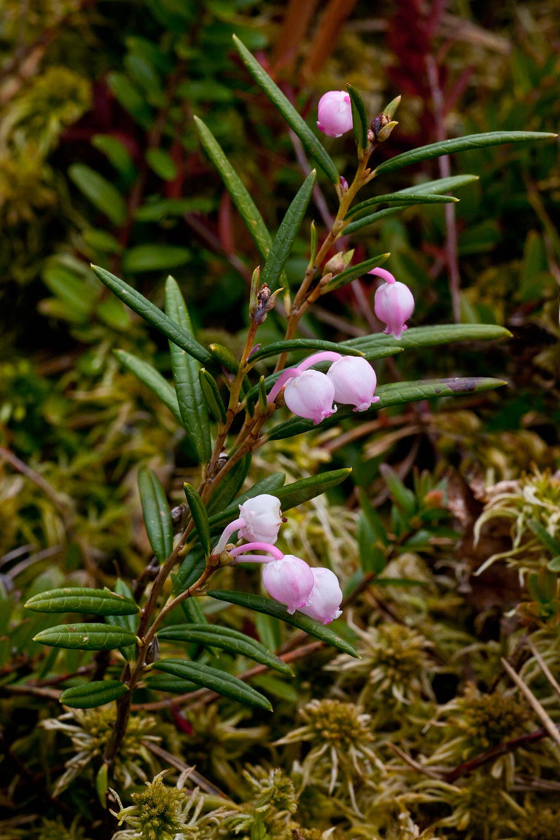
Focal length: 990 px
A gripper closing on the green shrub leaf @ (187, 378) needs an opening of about 0.3 cm.
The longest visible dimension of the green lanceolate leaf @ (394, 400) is 3.1 cm.
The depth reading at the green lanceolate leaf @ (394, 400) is 12.7 cm.
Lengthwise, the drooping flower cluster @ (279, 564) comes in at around 1.7 cm.
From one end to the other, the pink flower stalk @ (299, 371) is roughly 1.1 cm.
